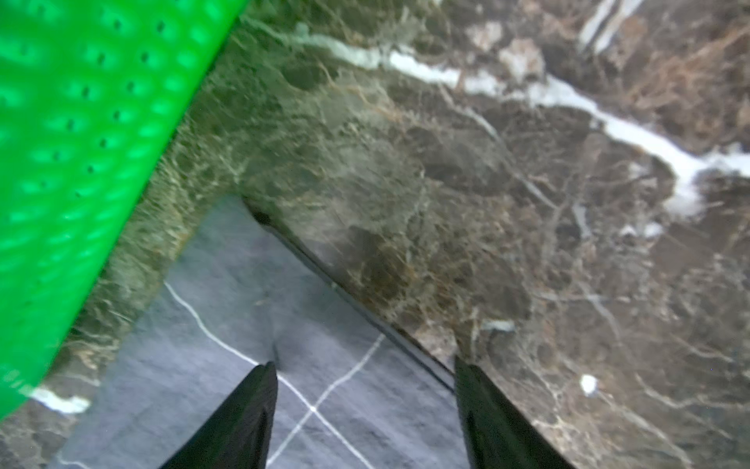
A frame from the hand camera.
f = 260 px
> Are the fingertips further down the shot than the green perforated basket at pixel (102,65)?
Yes.
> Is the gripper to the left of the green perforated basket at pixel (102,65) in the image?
no
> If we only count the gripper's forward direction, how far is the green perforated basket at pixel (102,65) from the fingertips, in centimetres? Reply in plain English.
To be level with the green perforated basket at pixel (102,65), the gripper must still advance 0.9 cm.
